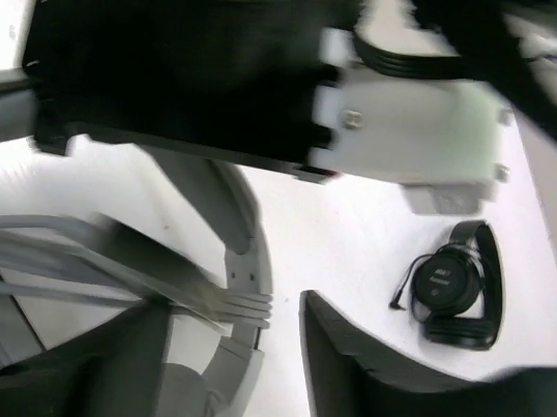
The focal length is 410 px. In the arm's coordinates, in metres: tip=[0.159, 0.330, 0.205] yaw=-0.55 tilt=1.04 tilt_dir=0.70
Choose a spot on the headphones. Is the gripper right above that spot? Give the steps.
Headphones: pixel (461, 271)
Spot straight below the gripper: (127, 286)
Offset right in the picture ≈ 0.347 m
Offset up in the picture ≈ 0.016 m
Picture right, in the arm's axes = (cos(yaw), sin(yaw)) = (cos(-0.55), sin(-0.55)) = (0.853, -0.523)
Picture up, in the arm's axes = (-sin(yaw), cos(yaw)) = (0.523, 0.853)
Move = offset right × picture right + offset up × picture up = 0.347 × (0.853, -0.523) + 0.016 × (0.523, 0.853) = (0.304, -0.168) m
New position = tip + move = (0.159, 0.330) + (0.304, -0.168) = (0.463, 0.162) m
Distance to move = √(0.304² + (-0.168)²) = 0.347 m
Lined up (within 0.02 m)? 0.347 ≥ 0.02, so no
